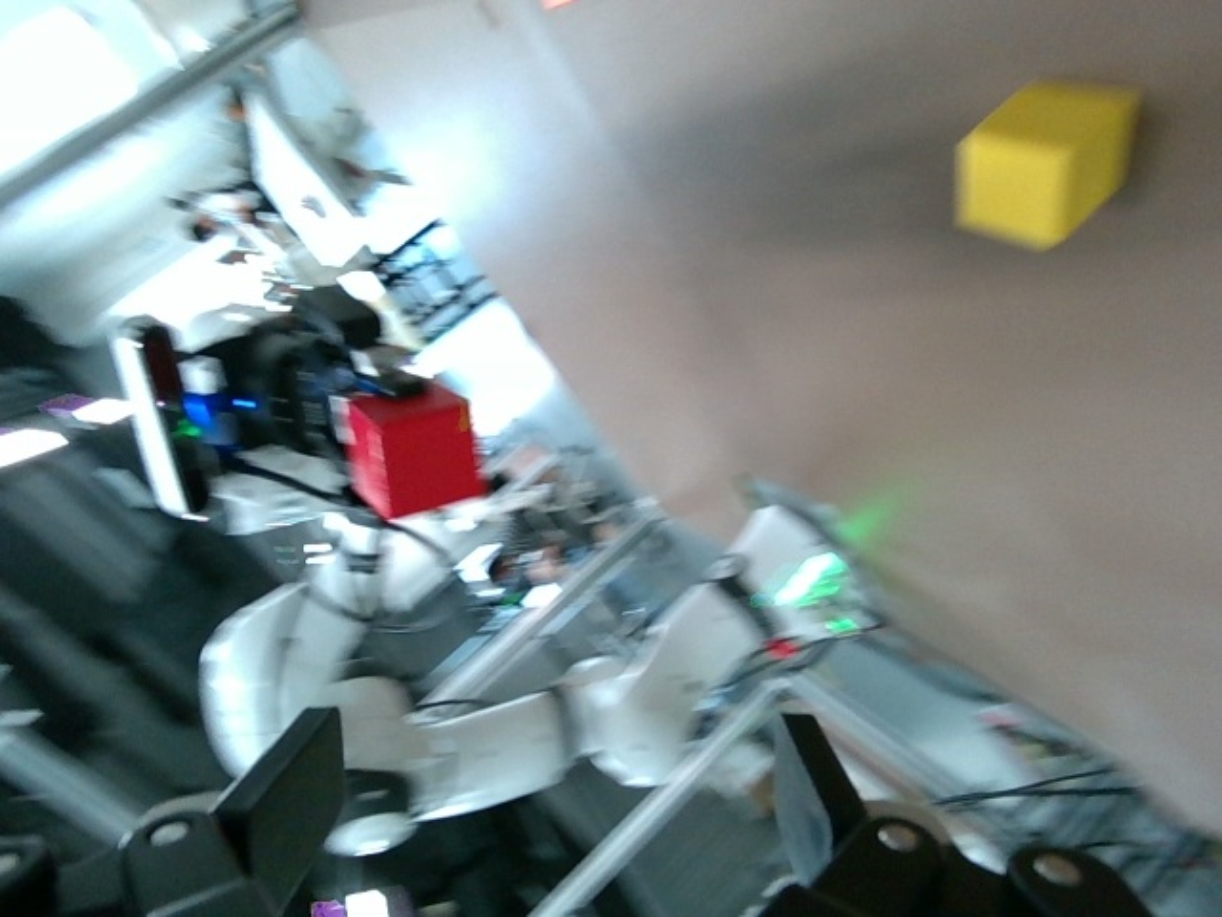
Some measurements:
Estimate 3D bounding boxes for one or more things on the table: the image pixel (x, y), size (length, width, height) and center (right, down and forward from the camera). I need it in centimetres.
1. yellow cube: [1039, 165], [5.5, 4.8, 5.2], [20.5, -14.1, 34.5] cm

